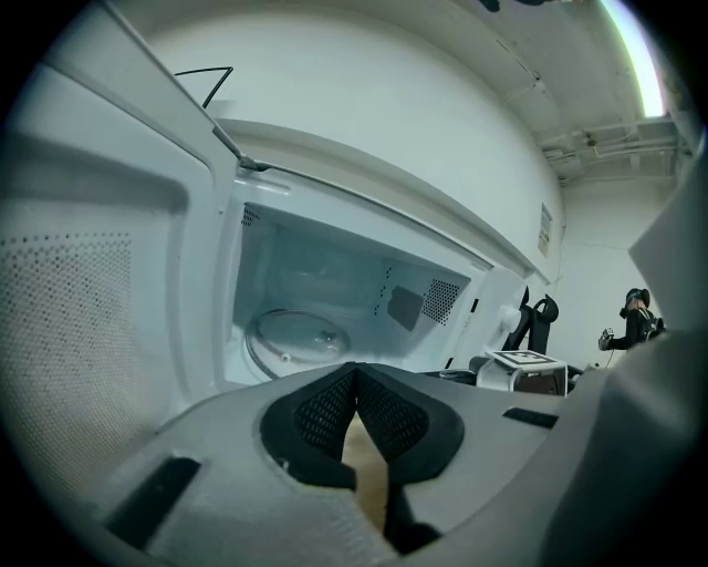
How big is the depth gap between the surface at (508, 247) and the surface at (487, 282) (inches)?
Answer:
36.7
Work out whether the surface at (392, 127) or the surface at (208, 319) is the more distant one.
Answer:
surface at (392, 127)
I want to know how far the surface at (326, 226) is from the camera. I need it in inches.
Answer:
5.5
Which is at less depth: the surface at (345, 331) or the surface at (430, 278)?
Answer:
surface at (430, 278)
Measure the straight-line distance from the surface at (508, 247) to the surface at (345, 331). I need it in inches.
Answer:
64.6
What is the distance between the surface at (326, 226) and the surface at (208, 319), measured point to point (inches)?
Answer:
4.9
